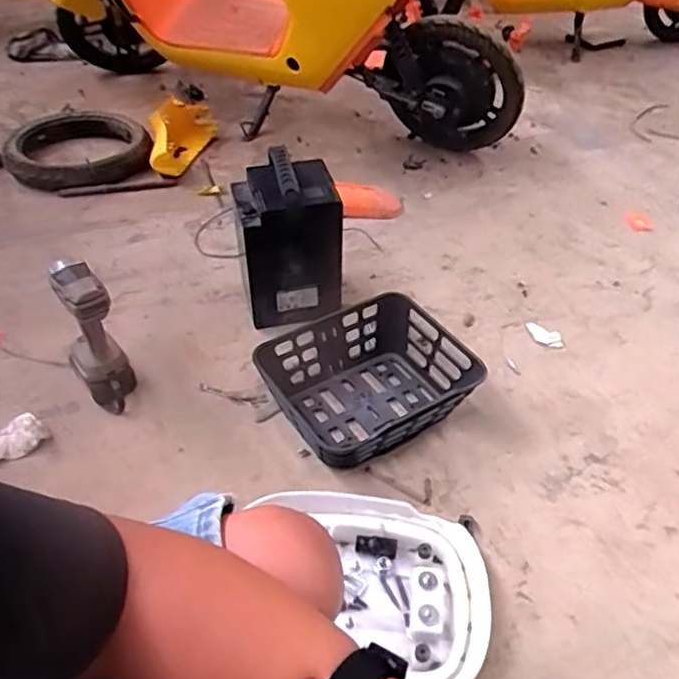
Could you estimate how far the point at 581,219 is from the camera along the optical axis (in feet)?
5.51

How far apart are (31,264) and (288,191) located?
61.8 centimetres

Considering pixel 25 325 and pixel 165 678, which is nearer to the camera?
pixel 165 678

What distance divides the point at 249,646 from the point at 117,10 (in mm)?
1876

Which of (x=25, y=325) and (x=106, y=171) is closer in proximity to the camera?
(x=25, y=325)

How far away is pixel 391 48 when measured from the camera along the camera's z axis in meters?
1.69

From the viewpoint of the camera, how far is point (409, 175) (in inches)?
70.36

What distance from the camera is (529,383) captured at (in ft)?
3.99

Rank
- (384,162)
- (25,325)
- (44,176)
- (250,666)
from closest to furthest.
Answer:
(250,666) → (25,325) → (44,176) → (384,162)

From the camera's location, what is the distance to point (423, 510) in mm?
994

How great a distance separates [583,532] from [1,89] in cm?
197.1

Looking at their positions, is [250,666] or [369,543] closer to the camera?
[250,666]

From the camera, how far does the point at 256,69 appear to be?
5.793 ft

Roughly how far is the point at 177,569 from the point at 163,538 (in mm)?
23

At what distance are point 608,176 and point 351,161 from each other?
765mm

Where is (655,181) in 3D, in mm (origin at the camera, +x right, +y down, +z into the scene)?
(931, -465, 1891)

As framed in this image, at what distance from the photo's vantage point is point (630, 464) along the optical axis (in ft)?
3.54

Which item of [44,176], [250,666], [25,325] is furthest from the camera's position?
[44,176]

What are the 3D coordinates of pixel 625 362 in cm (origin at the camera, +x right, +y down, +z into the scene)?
(58.0, 4.7, 129.1)

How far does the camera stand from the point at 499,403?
1171mm

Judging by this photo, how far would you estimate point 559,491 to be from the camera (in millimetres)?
1029

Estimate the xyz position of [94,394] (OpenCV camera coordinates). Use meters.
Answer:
(-0.418, 0.094, 1.095)

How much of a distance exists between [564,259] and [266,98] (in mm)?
993
